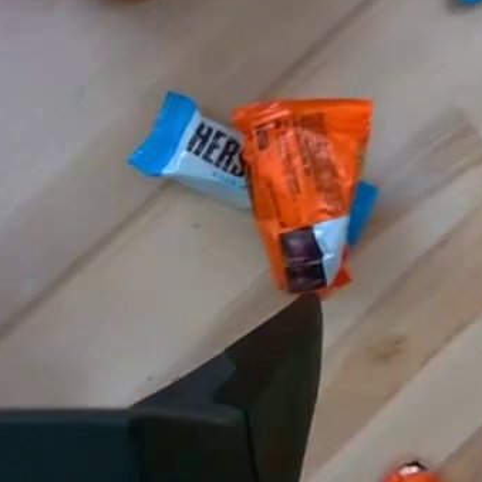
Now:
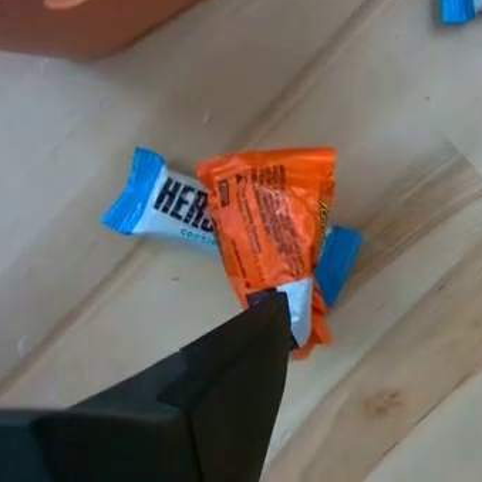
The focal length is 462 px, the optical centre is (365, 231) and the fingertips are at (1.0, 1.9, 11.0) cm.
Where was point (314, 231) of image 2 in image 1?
[353, 172]
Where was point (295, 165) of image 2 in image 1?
[334, 113]
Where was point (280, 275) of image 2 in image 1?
[318, 213]
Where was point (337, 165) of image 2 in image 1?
[372, 116]
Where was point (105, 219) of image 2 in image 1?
[133, 159]
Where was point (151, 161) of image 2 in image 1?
[183, 105]
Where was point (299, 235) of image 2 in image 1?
[340, 175]
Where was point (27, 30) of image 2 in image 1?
out of view
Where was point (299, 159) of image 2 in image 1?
[338, 109]
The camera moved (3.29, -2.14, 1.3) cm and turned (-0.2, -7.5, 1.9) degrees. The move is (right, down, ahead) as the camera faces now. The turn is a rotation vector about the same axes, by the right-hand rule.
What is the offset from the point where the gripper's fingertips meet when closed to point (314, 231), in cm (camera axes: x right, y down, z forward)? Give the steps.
Match in image 1: (353, 172)
Lens distortion: small
Corrected for the turn = (353, 172) rotated by (0.2, 7.5, -1.9) degrees = (412, 169)
Disparity in x = 412 − 314 = 98 px
Pixels from centre = 412 − 365 = 47 px
Depth = (focal length × move right − pixels from centre × move ahead) / disparity = (462 × 3.29 − 47 × 1.3) / 98 = (1519.98 − 61.1) / 98 = 1458.88 / 98 = 14.9 cm
Right of the camera = (x − centre x) × depth / focal length = (314 − 365) × 14.9 / 462 = -1.6 cm
Down from the camera = (y − centre y) × depth / focal length = (231 − 231) × 14.9 / 462 = 0.0 cm
Offset = (right, down, depth) − fingertips = (-1.6, 0.0, 14.9) − (1.0, 1.9, 11.0) = (-2.6, -1.9, 3.9) cm
Between the fingers? no
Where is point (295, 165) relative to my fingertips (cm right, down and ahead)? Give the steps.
Match in image 1: (334, 113)
Lens distortion: small
Corrected for the turn = (334, 113) rotated by (0.2, 7.5, -1.9) degrees = (391, 111)
Disparity in x = 391 − 295 = 96 px
Pixels from centre = 391 − 365 = 26 px
Depth = (focal length × move right − pixels from centre × move ahead) / disparity = (462 × 3.29 − 26 × 1.3) / 96 = (1519.98 − 33.8) / 96 = 1486.18 / 96 = 15.5 cm
Right of the camera = (x − centre x) × depth / focal length = (295 − 365) × 15.5 / 462 = -2.3 cm
Down from the camera = (y − centre y) × depth / focal length = (165 − 231) × 15.5 / 462 = -2.2 cm
Offset = (right, down, depth) − fingertips = (-2.3, -2.2, 15.5) − (1.0, 1.9, 11.0) = (-3.3, -4.1, 4.5) cm
Between the fingers? no
